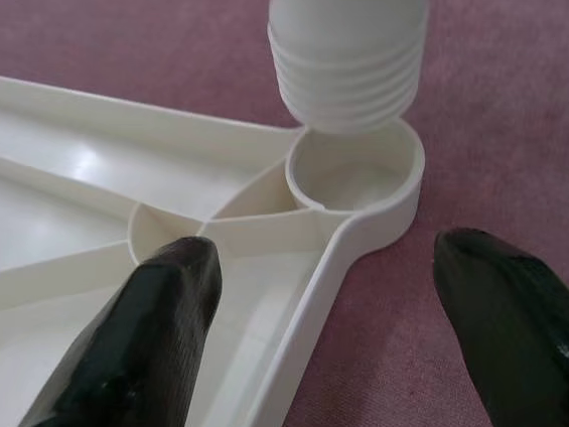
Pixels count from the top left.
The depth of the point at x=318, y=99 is 15 centimeters.
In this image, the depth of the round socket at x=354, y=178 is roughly 20 centimeters.
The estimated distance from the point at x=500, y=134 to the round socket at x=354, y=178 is 8 centimeters.
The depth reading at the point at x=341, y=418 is 15 centimeters.
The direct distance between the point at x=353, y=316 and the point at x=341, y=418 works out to 4 centimeters.
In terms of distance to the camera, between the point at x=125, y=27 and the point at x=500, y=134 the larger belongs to the point at x=125, y=27.
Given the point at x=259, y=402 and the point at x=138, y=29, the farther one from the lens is the point at x=138, y=29.
